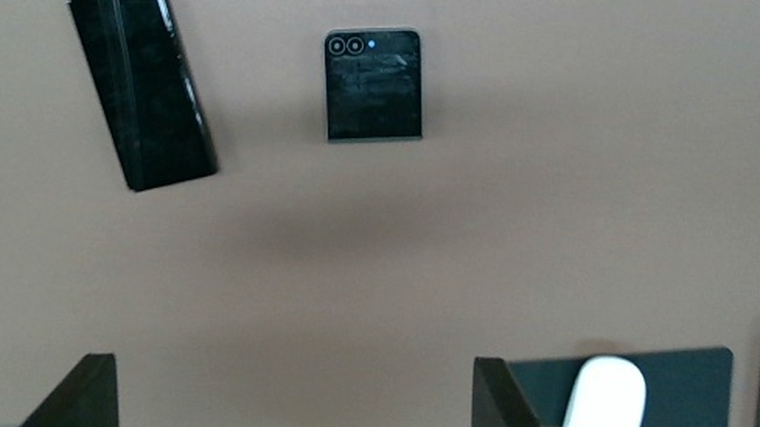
A gripper sweeps horizontally across the image from the left edge to the right edge. Which does it pass first, the small black phone located at (372, 65) or the slim phone located at (123, 19)?
the slim phone
Suppose the small black phone located at (372, 65) leans over sideways onto the slim phone located at (123, 19). Which side of the small black phone located at (372, 65) should be propped, right or left, camera's view?
left
